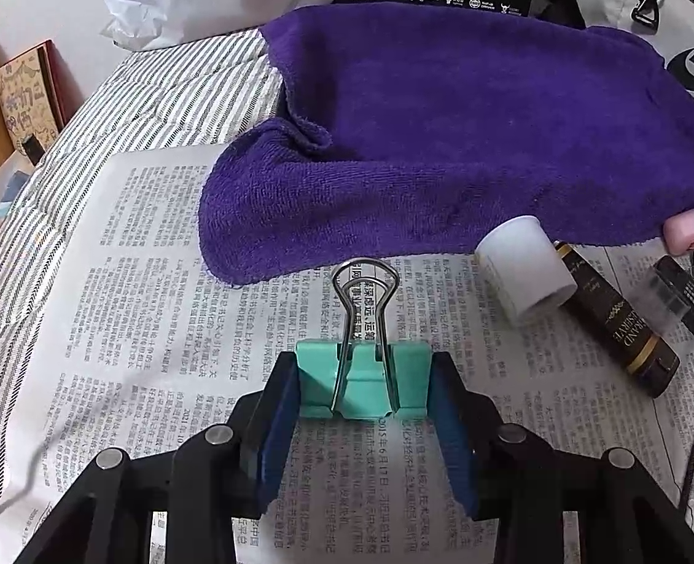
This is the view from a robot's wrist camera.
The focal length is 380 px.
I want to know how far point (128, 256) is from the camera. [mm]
152 mm, roughly.
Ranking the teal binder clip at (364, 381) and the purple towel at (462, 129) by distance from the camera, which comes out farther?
I'd go with the purple towel.
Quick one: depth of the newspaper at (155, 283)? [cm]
Depth: 14.5 cm.
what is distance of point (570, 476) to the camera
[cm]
I'd say 6.3 cm.
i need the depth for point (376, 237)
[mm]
About 142 mm.
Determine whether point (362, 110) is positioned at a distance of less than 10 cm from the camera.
no
